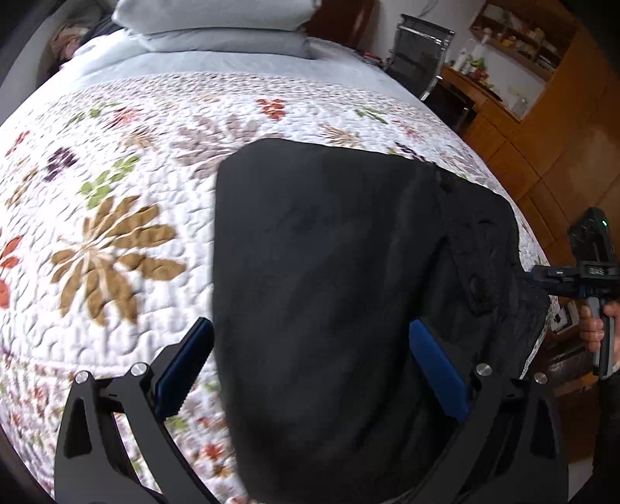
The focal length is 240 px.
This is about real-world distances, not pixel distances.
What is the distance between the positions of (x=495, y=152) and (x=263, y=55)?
1661 millimetres

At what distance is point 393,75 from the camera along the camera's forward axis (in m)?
1.181

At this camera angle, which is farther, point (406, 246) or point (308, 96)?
point (308, 96)

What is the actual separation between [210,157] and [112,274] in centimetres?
17.8

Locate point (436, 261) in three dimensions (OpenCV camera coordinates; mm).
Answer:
(85, 3, 144)

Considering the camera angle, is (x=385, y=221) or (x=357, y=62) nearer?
(x=385, y=221)

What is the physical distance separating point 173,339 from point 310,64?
2.843 feet

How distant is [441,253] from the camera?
0.148 meters

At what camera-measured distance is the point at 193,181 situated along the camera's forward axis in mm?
228

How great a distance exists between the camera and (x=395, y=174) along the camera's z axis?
0.163 meters

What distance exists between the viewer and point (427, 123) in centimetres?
58.7

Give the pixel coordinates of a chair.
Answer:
(419,54)

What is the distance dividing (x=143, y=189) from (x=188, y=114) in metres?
0.182

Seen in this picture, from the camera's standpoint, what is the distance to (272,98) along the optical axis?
15.13 inches

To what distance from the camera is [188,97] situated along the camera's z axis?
1.053ft

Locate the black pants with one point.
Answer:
(329, 271)

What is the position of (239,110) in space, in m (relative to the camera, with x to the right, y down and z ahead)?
(-0.120, -0.246, 0.333)

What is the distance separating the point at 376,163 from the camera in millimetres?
163

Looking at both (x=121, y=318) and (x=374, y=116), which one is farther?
(x=374, y=116)
